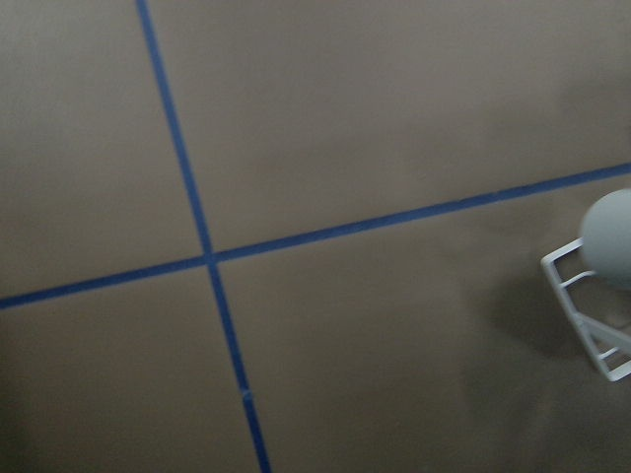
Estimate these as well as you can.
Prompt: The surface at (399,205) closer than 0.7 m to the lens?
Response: Yes.

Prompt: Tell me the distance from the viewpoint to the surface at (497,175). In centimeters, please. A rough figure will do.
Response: 41

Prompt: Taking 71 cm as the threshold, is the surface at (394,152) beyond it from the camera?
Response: No.

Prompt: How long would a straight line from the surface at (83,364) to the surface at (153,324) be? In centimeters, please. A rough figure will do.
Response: 8

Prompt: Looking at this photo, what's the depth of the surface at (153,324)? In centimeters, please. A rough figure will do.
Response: 43

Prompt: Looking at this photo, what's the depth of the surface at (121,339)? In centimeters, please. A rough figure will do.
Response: 43

